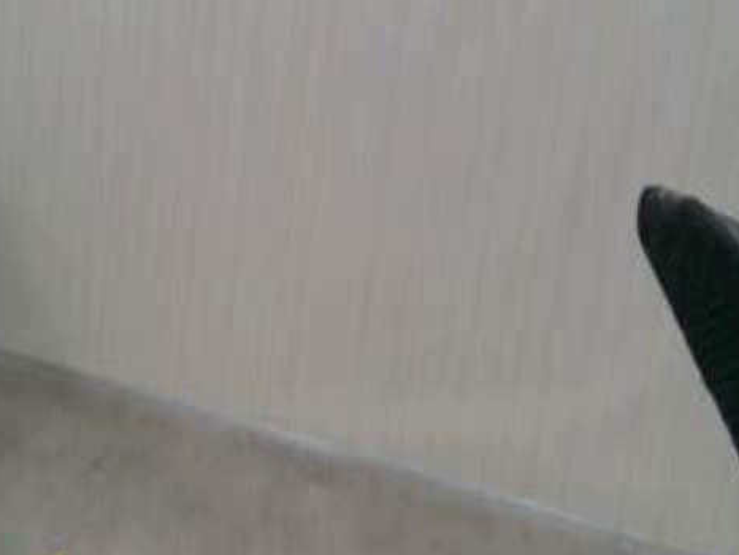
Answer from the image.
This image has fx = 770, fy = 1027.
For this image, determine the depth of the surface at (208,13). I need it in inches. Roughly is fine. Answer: Its depth is about 41 inches.
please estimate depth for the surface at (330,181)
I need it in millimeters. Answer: Depth: 1062 millimeters.
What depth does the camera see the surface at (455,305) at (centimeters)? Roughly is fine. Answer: Close to 108 centimeters.
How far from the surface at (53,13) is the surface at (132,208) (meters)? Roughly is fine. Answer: roughly 0.24 meters
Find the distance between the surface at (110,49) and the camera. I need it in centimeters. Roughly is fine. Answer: About 105 centimeters from the camera.
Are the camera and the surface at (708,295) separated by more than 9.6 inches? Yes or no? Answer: No.
